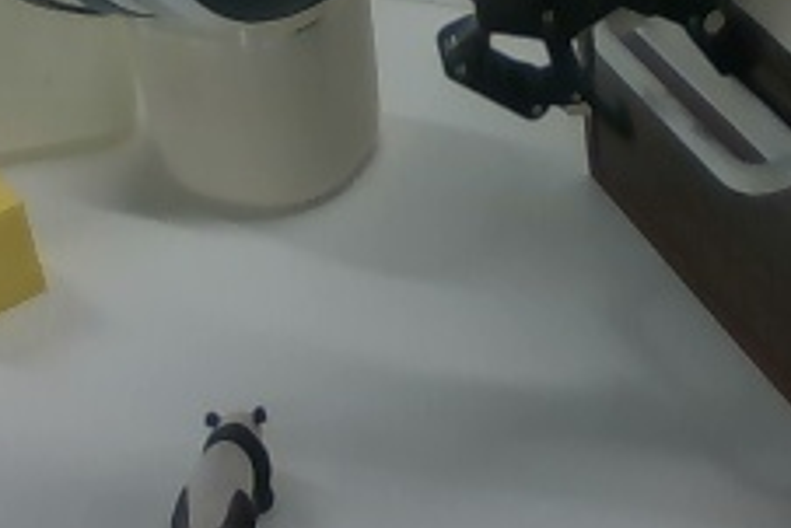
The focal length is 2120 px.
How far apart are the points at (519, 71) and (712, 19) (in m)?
0.093
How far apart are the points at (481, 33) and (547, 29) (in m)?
0.033
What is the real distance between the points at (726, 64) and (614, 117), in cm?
5.8
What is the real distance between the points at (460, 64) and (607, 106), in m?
0.082
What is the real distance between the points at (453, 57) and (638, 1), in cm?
8.7
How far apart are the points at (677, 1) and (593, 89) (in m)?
0.065
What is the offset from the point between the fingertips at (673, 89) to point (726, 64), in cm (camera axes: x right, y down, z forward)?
2.1, -1.1, -2.2
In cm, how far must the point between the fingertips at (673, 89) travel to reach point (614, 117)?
3.3
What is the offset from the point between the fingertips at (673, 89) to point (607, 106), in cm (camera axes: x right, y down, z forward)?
-3.3, 0.8, -1.2
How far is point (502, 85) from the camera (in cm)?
97.5
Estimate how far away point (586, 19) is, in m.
0.957
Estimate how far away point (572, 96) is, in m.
0.985
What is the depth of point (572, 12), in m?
0.952
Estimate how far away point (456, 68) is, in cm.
96.2
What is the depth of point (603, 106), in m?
0.997
